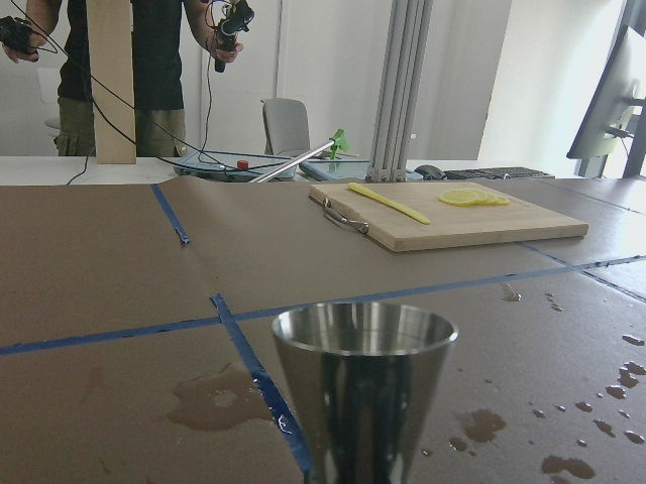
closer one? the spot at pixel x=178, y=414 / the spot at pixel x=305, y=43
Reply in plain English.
Of the spot at pixel x=178, y=414 and the spot at pixel x=305, y=43, the one in front from the camera's view is the spot at pixel x=178, y=414.
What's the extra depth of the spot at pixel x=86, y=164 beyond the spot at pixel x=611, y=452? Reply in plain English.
The difference in camera distance, the spot at pixel x=86, y=164 minus the spot at pixel x=611, y=452, is 912 mm.
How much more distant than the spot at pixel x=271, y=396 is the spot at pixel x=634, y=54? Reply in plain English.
The extra depth of the spot at pixel x=634, y=54 over the spot at pixel x=271, y=396 is 872 mm.
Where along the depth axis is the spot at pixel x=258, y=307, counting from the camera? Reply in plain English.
The spot at pixel x=258, y=307 has a depth from the camera of 379 mm.
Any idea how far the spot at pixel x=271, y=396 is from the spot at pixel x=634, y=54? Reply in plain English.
The 3D distance between the spot at pixel x=271, y=396 and the spot at pixel x=634, y=54 comes to 1308 mm.
